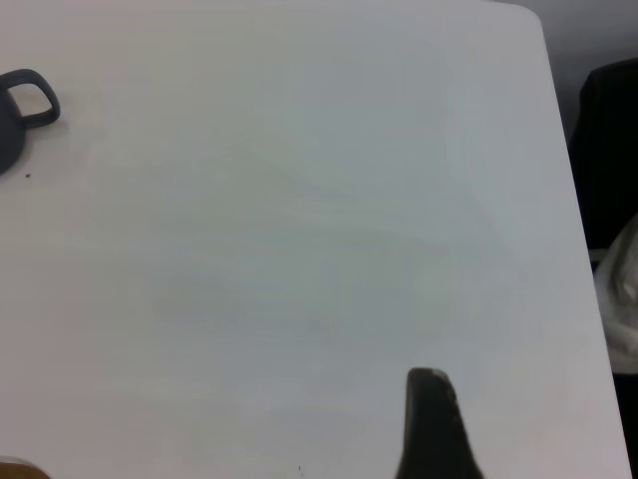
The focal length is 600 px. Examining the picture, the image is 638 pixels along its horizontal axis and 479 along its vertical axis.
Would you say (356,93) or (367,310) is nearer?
(367,310)

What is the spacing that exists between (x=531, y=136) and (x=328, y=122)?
0.200 m

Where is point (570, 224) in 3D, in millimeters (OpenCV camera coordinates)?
(231, -19, 548)

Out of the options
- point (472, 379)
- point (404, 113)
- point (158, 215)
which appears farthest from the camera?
point (404, 113)

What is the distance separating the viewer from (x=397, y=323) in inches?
19.23

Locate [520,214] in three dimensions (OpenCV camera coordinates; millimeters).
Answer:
(187, -28, 551)

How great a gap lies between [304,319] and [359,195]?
0.133m

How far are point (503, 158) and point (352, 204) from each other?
159 mm

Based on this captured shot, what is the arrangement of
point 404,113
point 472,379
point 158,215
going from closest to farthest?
point 472,379
point 158,215
point 404,113

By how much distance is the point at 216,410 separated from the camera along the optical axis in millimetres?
445

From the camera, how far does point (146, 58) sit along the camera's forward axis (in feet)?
2.023

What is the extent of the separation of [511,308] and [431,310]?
0.221ft

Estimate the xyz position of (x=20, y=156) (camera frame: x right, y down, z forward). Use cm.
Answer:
(-26.2, -7.9, 54.7)

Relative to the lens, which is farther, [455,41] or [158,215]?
[455,41]

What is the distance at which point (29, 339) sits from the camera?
463 mm

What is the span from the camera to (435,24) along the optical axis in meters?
0.672

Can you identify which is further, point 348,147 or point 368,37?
point 368,37

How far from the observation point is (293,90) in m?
0.609

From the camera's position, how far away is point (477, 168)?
57.4 cm

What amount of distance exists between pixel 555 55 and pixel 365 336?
493 millimetres

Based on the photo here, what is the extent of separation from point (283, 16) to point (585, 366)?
0.461 metres

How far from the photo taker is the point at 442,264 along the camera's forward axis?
0.519 m

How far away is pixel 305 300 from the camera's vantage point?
0.493 metres
